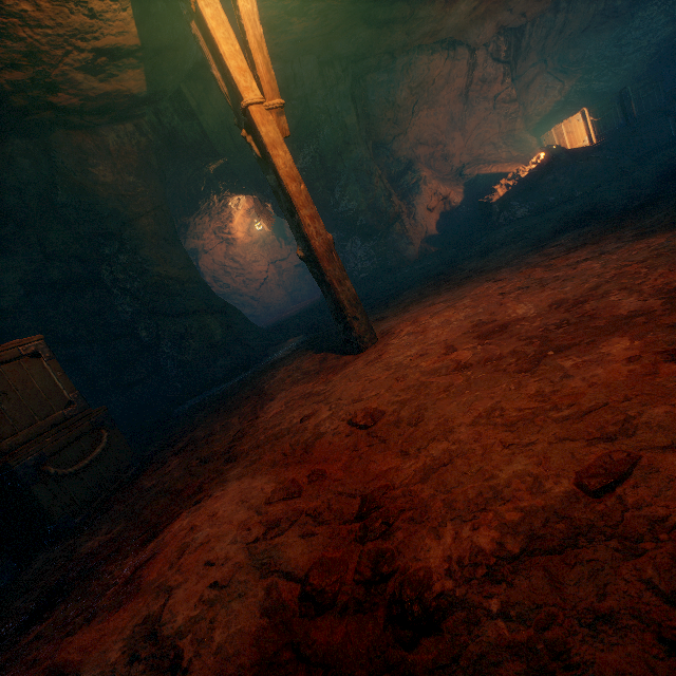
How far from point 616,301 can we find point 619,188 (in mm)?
5940

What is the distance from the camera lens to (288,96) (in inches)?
307

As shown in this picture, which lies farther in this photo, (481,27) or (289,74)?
(481,27)

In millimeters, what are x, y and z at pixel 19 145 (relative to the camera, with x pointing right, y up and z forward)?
(-5094, 3083, 5406)

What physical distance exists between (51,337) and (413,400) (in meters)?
7.24

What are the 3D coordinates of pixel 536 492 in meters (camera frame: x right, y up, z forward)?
(0.68, -0.53, 1.17)

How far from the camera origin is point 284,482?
81.5 inches

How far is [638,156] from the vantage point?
8.98m

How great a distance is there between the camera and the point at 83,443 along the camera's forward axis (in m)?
3.32

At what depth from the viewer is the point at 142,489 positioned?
312 cm

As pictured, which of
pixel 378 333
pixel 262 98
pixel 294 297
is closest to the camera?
pixel 262 98

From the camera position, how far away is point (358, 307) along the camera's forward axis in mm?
3961

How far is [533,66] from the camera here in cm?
1097

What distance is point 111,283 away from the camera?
6867 mm

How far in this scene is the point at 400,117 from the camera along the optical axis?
10188 millimetres

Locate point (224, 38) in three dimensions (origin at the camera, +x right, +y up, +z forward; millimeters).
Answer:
(-1129, 2976, 3359)

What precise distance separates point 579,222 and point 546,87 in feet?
29.9

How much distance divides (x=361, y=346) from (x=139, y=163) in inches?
228

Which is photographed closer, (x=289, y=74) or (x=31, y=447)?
(x=31, y=447)

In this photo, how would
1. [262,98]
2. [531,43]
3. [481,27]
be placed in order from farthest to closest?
[531,43] > [481,27] > [262,98]

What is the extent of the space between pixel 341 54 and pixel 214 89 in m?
2.98

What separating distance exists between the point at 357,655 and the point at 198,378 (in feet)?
20.9

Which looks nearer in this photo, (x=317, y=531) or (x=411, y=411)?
(x=317, y=531)
